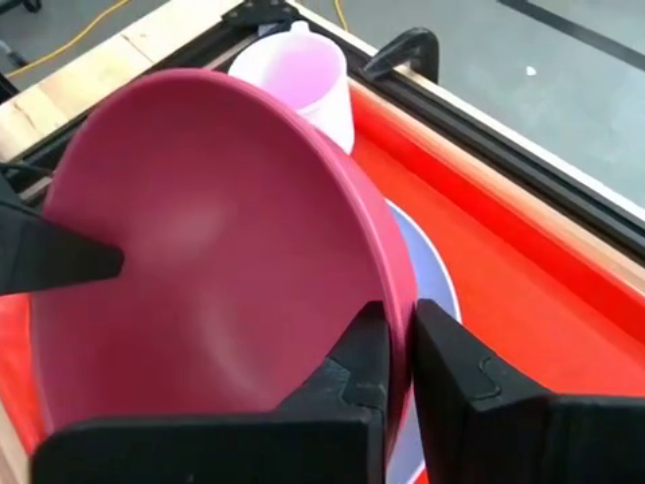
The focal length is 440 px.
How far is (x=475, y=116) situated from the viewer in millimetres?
393

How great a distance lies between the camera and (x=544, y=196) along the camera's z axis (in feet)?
1.121

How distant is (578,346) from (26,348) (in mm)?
408

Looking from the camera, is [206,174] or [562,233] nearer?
[206,174]

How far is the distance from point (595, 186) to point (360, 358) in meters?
0.341

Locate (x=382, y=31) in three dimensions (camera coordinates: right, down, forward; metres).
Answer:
(0.267, -0.930, 1.908)

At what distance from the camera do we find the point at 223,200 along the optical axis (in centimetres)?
16.7

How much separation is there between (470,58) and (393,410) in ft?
6.326

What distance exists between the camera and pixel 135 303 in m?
0.184

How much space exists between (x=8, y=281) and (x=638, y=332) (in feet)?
1.145

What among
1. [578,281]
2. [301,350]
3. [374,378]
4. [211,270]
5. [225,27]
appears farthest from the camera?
[225,27]

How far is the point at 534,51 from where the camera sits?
1.700 metres

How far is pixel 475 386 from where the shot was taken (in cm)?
6.1

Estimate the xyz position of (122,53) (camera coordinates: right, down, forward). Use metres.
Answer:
(-0.235, -0.223, 0.531)

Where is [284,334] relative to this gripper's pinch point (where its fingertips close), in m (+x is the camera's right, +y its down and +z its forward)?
(-0.033, 0.015, 0.057)

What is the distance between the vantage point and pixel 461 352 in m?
0.072

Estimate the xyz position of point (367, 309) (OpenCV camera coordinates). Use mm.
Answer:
(10, 15, 98)

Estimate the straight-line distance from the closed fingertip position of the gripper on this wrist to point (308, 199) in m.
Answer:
0.054

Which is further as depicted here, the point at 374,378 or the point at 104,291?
the point at 104,291

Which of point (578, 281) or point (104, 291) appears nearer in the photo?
point (104, 291)

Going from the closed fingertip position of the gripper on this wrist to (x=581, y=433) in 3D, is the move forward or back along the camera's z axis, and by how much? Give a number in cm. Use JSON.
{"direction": "back", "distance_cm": 7.5}

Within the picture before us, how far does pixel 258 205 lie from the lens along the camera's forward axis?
16.0 centimetres

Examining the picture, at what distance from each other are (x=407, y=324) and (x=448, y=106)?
345 mm

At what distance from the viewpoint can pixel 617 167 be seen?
137.5 centimetres

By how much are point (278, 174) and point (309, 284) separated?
0.040 meters

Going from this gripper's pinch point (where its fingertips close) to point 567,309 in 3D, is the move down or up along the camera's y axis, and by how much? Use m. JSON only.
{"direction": "down", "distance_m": 0.029}

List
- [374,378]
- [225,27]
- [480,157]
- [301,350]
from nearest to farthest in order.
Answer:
[374,378] → [301,350] → [480,157] → [225,27]
